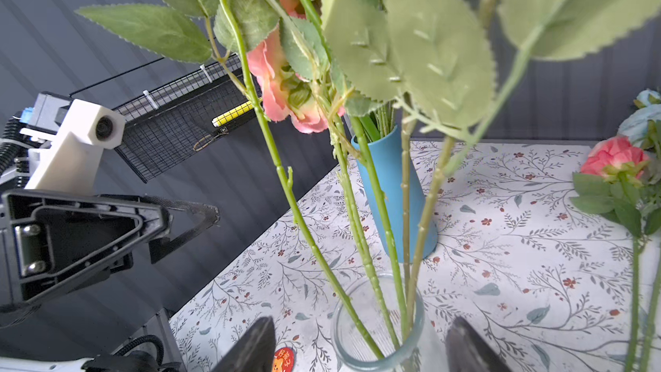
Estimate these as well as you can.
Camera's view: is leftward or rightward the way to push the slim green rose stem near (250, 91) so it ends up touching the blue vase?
rightward
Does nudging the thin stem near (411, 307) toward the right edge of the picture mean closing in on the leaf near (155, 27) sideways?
no
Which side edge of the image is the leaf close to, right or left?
left
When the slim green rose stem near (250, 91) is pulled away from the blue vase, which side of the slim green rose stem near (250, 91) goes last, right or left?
right
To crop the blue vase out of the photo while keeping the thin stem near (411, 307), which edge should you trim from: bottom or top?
top
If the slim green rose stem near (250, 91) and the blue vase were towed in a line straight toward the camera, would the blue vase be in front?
no
